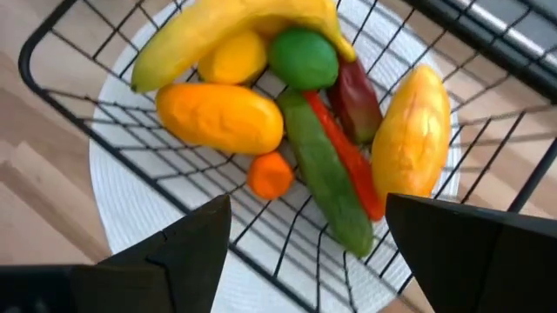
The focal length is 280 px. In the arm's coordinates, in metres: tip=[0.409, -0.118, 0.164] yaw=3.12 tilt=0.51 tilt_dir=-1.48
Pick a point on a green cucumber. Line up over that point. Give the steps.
Green cucumber: pixel (325, 174)
Spot straight below the gripper: (305, 200)
Gap right in the image ≈ 0.015 m
Gap up in the image ≈ 0.023 m
Image right, in the arm's axes = (cos(yaw), sin(yaw)) = (cos(3.12), sin(3.12)) = (-1.000, 0.022)
Image up, in the arm's axes = (-sin(yaw), cos(yaw)) = (-0.022, -1.000)
Move = gap right * image right + gap up * image up = 0.015 * (-1.000, 0.022) + 0.023 * (-0.022, -1.000) = (-0.016, -0.023) m
New position = tip + move = (0.409, -0.118) + (-0.016, -0.023) = (0.393, -0.141) m
Length of the move = sqrt((-0.016)^2 + (-0.023)^2) = 0.028 m
Lined up before moving (within 0.02 m)? 0.028 >= 0.02, so no
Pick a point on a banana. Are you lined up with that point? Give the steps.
Banana: pixel (228, 28)
Spot straight below the gripper: (305, 200)
Gap right in the image ≈ -0.062 m
Gap up in the image ≈ 0.135 m
Image right, in the arm's axes = (cos(yaw), sin(yaw)) = (cos(3.12), sin(3.12)) = (-1.000, 0.022)
Image up, in the arm's axes = (-sin(yaw), cos(yaw)) = (-0.022, -1.000)
Move = gap right * image right + gap up * image up = -0.062 * (-1.000, 0.022) + 0.135 * (-0.022, -1.000) = (0.059, -0.136) m
New position = tip + move = (0.409, -0.118) + (0.059, -0.136) = (0.468, -0.254) m
Length of the move = sqrt(0.059^2 + (-0.136)^2) = 0.148 m
Lined up (within 0.02 m)? 0.148 >= 0.02, so no
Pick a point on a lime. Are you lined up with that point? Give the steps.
Lime: pixel (303, 57)
Spot straight below the gripper: (305, 200)
Gap right in the image ≈ -0.003 m
Gap up in the image ≈ 0.117 m
Image right, in the arm's axes = (cos(yaw), sin(yaw)) = (cos(3.12), sin(3.12)) = (-1.000, 0.022)
Image up, in the arm's axes = (-sin(yaw), cos(yaw)) = (-0.022, -1.000)
Move = gap right * image right + gap up * image up = -0.003 * (-1.000, 0.022) + 0.117 * (-0.022, -1.000) = (0.000, -0.117) m
New position = tip + move = (0.409, -0.118) + (0.000, -0.117) = (0.409, -0.235) m
Length of the move = sqrt(0.000^2 + (-0.117)^2) = 0.117 m
Lined up (within 0.02 m)? 0.117 >= 0.02, so no
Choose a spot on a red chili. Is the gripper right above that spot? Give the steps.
Red chili: pixel (349, 156)
Spot straight below the gripper: (305, 200)
Gap right in the image ≈ 0.038 m
Gap up in the image ≈ 0.039 m
Image right, in the arm's axes = (cos(yaw), sin(yaw)) = (cos(3.12), sin(3.12)) = (-1.000, 0.022)
Image up, in the arm's axes = (-sin(yaw), cos(yaw)) = (-0.022, -1.000)
Move = gap right * image right + gap up * image up = 0.038 * (-1.000, 0.022) + 0.039 * (-0.022, -1.000) = (-0.039, -0.038) m
New position = tip + move = (0.409, -0.118) + (-0.039, -0.038) = (0.370, -0.156) m
Length of the move = sqrt((-0.039)^2 + (-0.038)^2) = 0.054 m
Lined up (within 0.02 m)? 0.054 >= 0.02, so no
